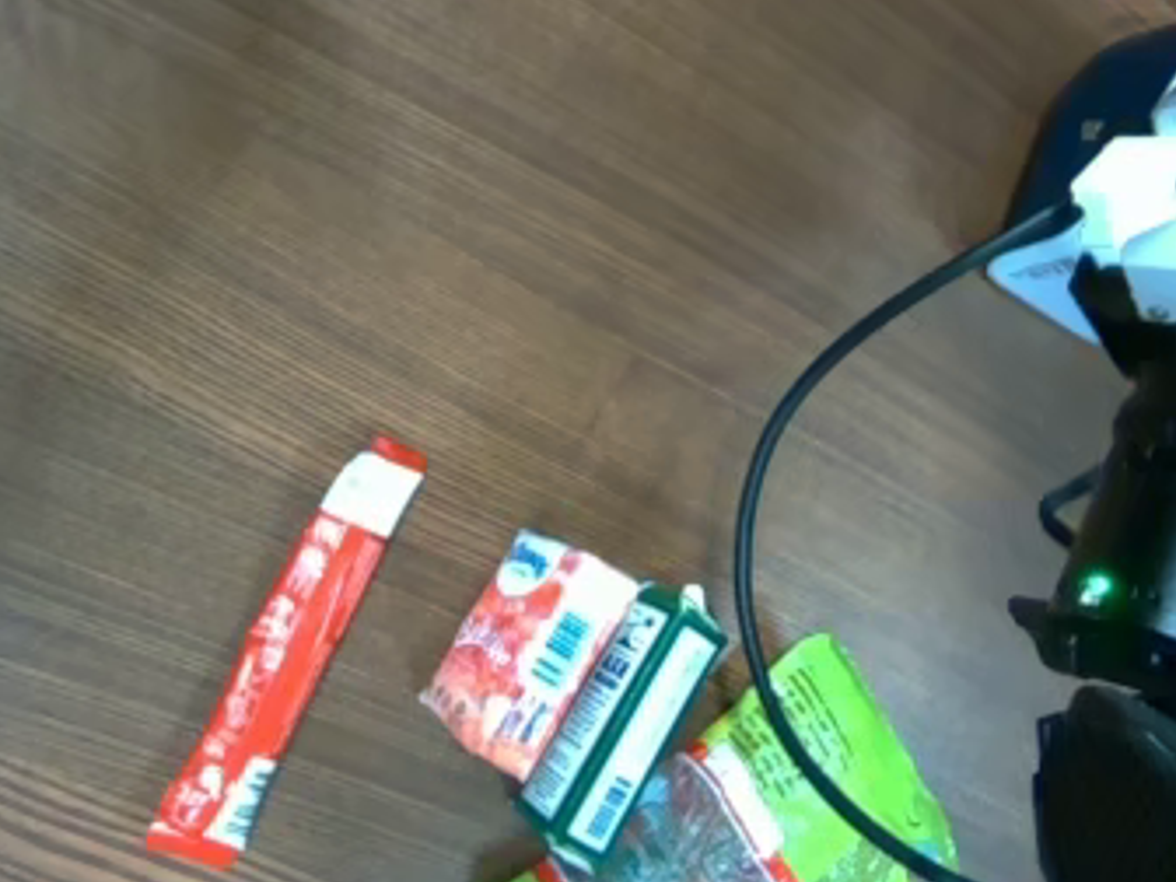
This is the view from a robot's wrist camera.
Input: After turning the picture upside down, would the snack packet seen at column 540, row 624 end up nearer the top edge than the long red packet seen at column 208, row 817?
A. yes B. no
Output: B
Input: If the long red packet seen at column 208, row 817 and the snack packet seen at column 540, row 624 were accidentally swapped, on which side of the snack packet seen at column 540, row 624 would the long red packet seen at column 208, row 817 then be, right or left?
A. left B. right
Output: B
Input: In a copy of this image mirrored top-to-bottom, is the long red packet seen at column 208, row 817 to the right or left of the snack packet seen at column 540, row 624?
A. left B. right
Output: A
